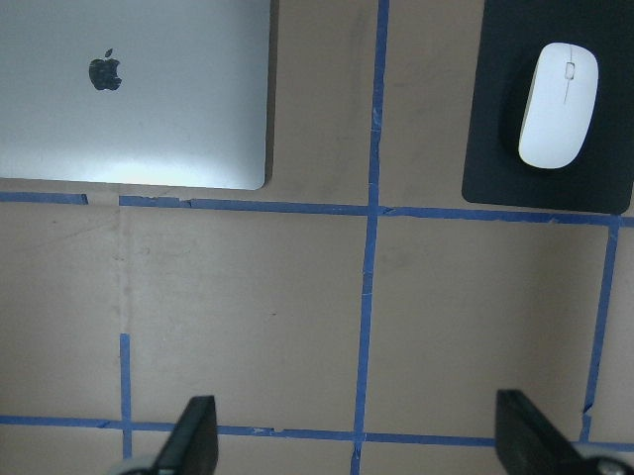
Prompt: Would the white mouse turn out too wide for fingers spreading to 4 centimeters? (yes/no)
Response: yes

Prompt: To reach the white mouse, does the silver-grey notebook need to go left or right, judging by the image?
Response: right

